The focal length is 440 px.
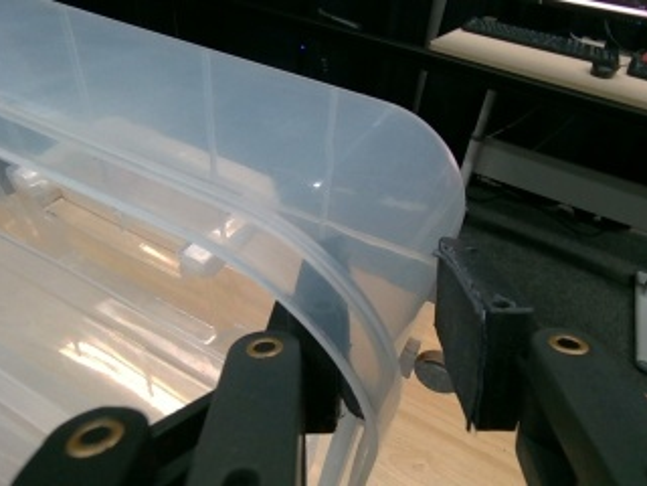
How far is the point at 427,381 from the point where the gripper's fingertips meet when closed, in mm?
321

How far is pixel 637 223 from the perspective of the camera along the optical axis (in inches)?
55.21

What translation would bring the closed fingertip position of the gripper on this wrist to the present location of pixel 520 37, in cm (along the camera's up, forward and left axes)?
(61.2, 113.5, -56.3)

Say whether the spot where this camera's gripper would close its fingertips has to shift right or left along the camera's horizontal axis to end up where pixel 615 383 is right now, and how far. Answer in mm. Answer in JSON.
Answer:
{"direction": "right", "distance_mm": 24}

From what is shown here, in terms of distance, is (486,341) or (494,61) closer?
(486,341)

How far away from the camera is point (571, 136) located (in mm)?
1639

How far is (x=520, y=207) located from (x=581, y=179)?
492 mm

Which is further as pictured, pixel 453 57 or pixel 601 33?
pixel 601 33

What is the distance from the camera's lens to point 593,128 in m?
1.59

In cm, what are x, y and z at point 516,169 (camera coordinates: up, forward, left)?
(27.2, 156.6, -71.2)

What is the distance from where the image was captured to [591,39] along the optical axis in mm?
1317

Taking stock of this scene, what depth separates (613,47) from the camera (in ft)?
4.06

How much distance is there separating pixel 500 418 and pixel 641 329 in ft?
5.37

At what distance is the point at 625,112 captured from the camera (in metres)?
0.87

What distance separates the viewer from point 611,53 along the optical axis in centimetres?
115.2

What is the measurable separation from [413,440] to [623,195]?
1.43 m

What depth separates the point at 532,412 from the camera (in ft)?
0.23

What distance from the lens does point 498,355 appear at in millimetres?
74

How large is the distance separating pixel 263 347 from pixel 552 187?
1684 mm

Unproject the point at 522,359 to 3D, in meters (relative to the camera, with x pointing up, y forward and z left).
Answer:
(-0.020, 0.073, -0.034)

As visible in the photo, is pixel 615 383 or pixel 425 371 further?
pixel 425 371

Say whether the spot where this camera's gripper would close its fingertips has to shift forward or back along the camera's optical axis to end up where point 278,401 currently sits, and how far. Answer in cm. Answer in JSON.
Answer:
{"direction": "back", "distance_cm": 5.2}

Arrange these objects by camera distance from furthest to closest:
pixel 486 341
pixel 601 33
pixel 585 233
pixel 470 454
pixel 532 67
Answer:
pixel 585 233 → pixel 601 33 → pixel 532 67 → pixel 470 454 → pixel 486 341

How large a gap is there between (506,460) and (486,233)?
1.51 meters

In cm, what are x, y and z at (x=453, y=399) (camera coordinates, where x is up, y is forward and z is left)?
(-14.0, 38.4, -11.7)

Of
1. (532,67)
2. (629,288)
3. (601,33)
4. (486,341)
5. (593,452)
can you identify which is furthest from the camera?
(629,288)

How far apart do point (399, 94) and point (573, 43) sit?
2.214 feet
